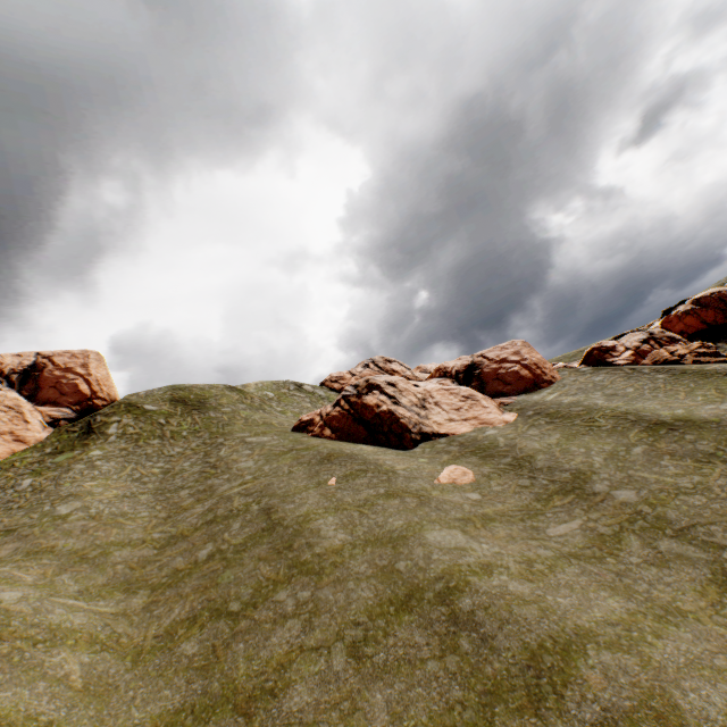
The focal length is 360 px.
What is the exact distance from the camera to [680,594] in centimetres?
1124

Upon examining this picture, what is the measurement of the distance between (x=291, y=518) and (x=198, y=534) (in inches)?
196

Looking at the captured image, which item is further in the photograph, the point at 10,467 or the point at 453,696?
the point at 10,467

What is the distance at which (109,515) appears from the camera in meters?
20.7

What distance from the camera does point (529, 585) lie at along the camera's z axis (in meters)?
11.9

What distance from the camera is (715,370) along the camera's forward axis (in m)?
25.6

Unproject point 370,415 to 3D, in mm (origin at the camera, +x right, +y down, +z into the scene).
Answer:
(609, 4266, 30000)

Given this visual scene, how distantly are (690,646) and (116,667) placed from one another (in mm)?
16209

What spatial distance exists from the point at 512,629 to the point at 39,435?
4139 centimetres

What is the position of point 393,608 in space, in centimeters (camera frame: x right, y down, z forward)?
(96, 779, 1156)

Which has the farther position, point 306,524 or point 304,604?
point 306,524

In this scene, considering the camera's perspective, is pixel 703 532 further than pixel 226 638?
Yes

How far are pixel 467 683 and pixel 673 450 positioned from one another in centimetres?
1637

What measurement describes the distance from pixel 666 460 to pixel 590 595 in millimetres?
10216

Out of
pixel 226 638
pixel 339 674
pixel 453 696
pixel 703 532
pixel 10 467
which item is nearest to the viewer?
pixel 453 696

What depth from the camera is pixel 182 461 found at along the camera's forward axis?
29.0m

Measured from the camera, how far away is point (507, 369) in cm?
3494

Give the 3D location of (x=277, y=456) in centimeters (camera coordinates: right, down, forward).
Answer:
(-624, 673, 2644)

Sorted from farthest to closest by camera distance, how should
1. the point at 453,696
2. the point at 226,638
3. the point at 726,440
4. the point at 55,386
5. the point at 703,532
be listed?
the point at 55,386, the point at 726,440, the point at 703,532, the point at 226,638, the point at 453,696

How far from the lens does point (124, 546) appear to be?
57.9 feet

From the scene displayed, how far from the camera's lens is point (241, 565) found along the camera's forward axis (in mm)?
14992

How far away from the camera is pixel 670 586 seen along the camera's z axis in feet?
38.1

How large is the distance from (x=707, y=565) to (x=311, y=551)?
45.2 feet
